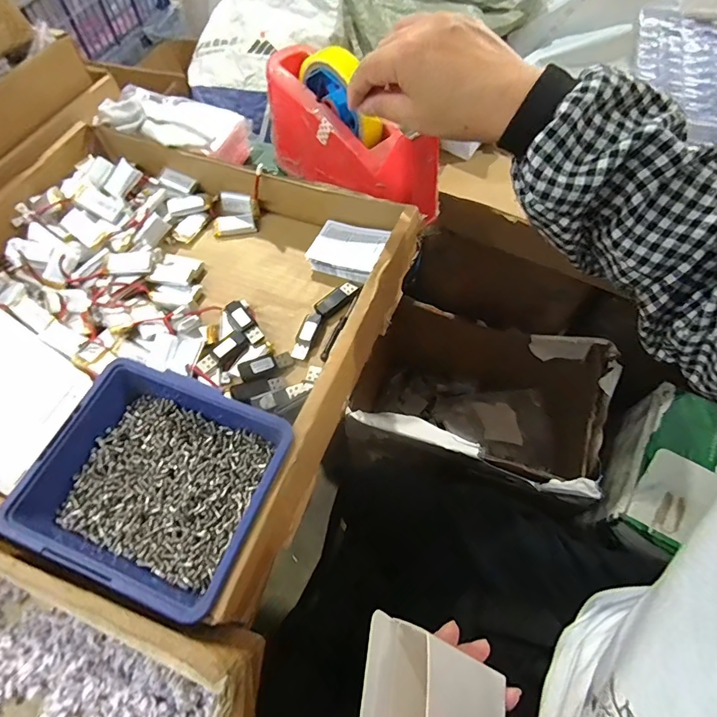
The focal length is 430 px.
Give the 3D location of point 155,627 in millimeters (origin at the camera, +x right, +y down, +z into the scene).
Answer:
(-109, 144, 232)

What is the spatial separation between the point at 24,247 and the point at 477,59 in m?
0.401

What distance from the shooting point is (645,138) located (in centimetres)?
24.4

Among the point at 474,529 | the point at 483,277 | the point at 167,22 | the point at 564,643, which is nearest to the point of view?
the point at 564,643

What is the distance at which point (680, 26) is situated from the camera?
2.231 ft

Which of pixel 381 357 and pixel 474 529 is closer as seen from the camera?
pixel 474 529

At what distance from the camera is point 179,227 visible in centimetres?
43.5

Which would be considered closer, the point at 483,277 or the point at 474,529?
the point at 474,529

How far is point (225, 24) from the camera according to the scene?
3.479 ft

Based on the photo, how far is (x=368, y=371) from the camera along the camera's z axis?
1024mm

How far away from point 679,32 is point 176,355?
34.84 inches

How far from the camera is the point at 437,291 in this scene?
906 mm

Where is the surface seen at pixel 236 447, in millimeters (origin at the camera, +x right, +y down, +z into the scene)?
(-84, 61, 297)

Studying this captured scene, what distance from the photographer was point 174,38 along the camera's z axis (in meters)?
1.393

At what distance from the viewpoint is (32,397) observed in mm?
344

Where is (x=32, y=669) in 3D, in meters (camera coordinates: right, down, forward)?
(-0.193, 0.184, 0.257)

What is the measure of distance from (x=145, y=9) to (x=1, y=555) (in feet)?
5.538

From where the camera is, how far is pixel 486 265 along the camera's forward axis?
2.699 ft

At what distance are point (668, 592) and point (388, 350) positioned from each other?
0.854 m

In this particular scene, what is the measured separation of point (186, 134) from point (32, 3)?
102.8 cm

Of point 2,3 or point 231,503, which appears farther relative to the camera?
point 2,3

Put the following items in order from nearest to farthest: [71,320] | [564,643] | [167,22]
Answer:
1. [564,643]
2. [71,320]
3. [167,22]

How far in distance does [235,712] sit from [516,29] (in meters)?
1.375
